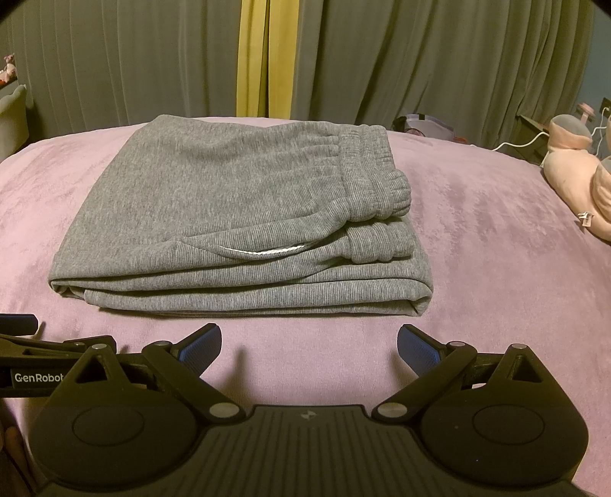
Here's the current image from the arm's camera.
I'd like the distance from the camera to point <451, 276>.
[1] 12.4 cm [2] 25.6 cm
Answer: 2
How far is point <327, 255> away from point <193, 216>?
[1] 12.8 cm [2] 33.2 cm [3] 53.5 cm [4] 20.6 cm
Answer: 1
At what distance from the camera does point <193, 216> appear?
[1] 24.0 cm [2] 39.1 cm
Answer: 1
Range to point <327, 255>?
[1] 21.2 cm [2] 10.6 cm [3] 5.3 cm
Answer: 1
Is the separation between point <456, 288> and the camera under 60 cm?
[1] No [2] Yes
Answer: 2
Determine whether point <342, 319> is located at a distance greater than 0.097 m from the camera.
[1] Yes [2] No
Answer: 1
